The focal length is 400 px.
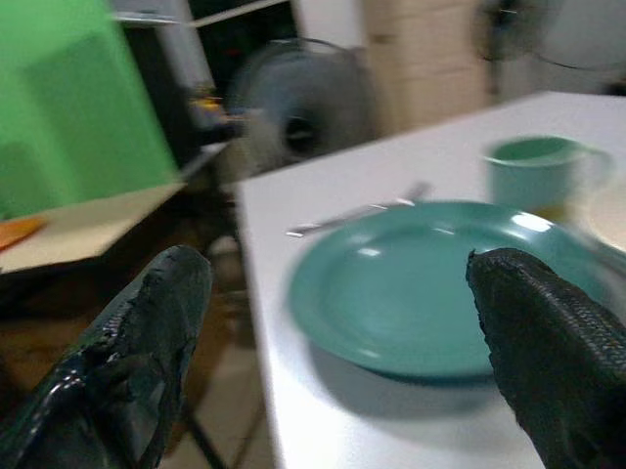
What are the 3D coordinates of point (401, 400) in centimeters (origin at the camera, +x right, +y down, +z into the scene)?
(5.7, 10.8, 25.2)

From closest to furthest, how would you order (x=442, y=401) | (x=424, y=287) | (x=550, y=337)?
(x=550, y=337) → (x=442, y=401) → (x=424, y=287)

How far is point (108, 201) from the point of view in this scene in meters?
0.897

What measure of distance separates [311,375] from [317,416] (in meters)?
0.034

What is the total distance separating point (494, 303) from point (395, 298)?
25.0cm

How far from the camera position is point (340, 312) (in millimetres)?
322

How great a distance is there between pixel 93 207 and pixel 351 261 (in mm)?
735

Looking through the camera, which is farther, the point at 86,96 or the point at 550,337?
the point at 86,96

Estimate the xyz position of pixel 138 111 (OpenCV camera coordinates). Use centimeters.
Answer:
(-37.5, -25.5, 84.8)

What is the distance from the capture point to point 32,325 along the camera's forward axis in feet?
2.907

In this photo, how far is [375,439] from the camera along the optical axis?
23.5cm

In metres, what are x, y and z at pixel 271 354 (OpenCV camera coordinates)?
(-0.033, 0.100, 0.319)

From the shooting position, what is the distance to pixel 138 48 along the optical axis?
33.89 inches

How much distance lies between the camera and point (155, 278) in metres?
0.078

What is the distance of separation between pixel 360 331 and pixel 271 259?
0.188 metres

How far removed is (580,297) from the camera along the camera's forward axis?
70mm

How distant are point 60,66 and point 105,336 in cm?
100.1

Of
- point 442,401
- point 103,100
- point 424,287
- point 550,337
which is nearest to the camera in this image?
point 550,337

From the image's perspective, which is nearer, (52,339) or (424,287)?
(424,287)

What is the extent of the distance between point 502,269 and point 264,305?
1.034 feet

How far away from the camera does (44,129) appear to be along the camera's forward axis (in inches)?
35.24

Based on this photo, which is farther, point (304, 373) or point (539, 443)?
point (304, 373)

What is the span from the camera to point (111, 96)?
84.6cm
